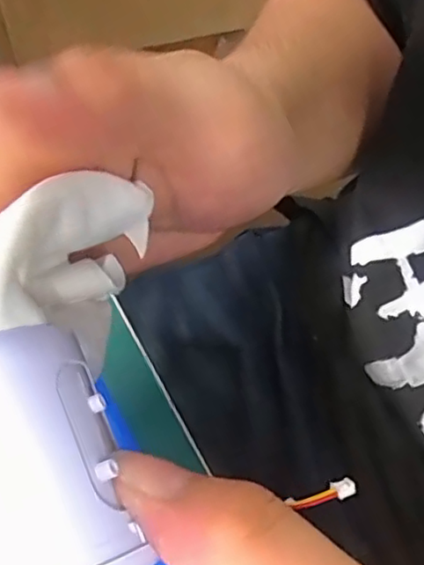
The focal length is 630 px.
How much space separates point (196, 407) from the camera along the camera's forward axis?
40.8cm

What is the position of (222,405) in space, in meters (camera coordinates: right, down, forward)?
(0.004, 0.079, 0.409)

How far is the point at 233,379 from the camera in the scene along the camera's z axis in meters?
0.411

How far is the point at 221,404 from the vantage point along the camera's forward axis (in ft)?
1.341

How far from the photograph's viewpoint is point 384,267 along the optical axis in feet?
1.036

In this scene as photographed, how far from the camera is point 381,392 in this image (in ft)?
1.014

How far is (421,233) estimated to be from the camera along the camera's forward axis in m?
0.311

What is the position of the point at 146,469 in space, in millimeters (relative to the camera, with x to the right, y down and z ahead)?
(-15, 41, 136)

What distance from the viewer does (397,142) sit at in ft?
1.012

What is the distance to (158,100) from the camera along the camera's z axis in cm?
13.7

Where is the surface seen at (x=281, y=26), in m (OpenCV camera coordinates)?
(0.029, -0.112, 0.288)

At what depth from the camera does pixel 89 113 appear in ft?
0.412
